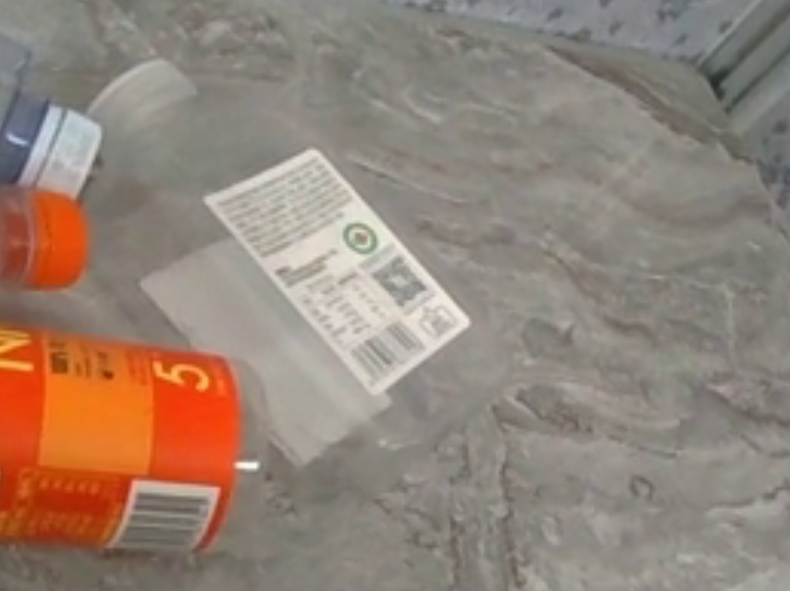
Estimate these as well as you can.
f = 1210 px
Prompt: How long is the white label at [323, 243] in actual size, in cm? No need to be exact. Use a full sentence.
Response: The maximum extent of the white label at [323, 243] is roughly 8 cm.

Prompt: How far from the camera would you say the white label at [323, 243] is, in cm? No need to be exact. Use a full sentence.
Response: The depth of the white label at [323, 243] is 41 cm.

